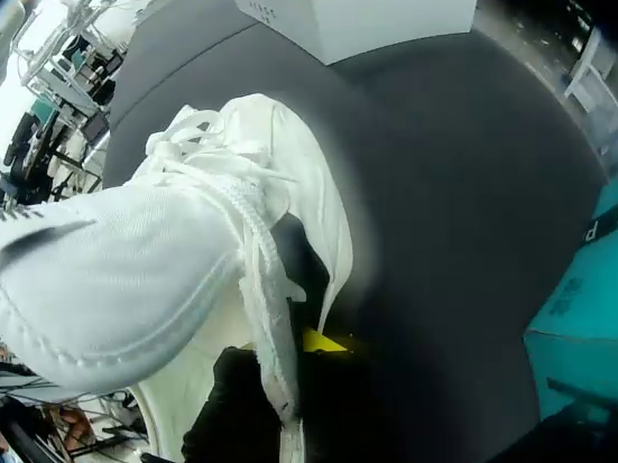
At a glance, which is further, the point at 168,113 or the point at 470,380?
the point at 168,113

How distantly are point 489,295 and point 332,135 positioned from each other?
191 mm

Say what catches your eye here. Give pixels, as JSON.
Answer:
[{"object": "shoe", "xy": [148, 271]}]

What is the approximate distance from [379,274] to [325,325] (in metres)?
0.05

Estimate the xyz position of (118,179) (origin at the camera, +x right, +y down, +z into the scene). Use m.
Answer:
(-0.283, -0.081, 0.263)

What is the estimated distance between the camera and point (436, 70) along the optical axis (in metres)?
0.20

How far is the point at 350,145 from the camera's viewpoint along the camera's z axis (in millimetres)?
195

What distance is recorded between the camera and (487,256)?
0.15m

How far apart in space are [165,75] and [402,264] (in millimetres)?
492

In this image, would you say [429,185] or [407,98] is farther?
[407,98]

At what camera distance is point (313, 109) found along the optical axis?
213 mm

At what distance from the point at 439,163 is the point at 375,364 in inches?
6.68

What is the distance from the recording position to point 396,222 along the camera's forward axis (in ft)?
0.56

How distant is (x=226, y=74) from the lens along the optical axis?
0.862 ft

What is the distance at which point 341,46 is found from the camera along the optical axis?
8.18 inches

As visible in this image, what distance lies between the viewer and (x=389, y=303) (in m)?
0.16

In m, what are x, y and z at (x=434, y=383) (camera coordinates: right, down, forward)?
(0.098, 0.114, 0.134)

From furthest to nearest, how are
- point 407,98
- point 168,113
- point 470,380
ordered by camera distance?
point 168,113 → point 407,98 → point 470,380
